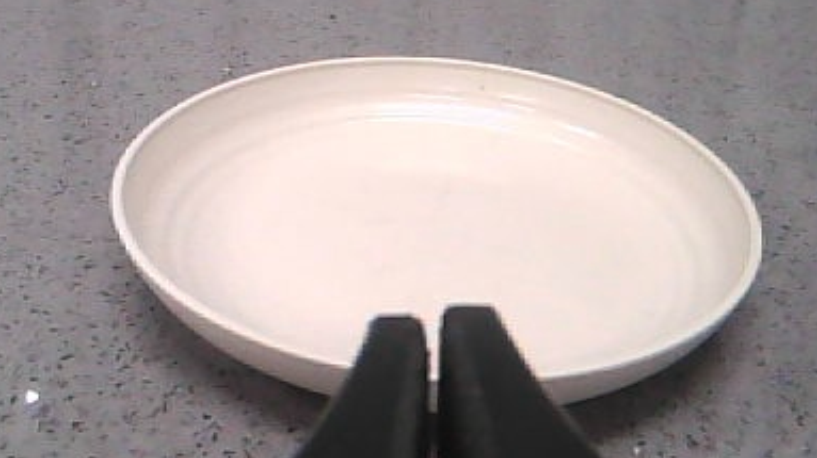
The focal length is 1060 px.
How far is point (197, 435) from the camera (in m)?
0.262
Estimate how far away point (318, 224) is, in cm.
34.0
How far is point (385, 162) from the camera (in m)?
0.377
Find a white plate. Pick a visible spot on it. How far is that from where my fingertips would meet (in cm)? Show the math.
Where the fingertips would meet: pixel (429, 381), depth: about 12.0 cm
White plate: pixel (427, 216), depth: about 35.0 cm
Forward = object depth - fingertip depth = 35.0 - 12.0 = 23.0 cm
Right of the fingertips: about 0.0 cm
Down from the fingertips: about 0.3 cm
Total distance = sqrt(forward^2 + right^2 + down^2) = sqrt(23.0^2 + 0.0^2 + 0.3^2) = 23.0 cm
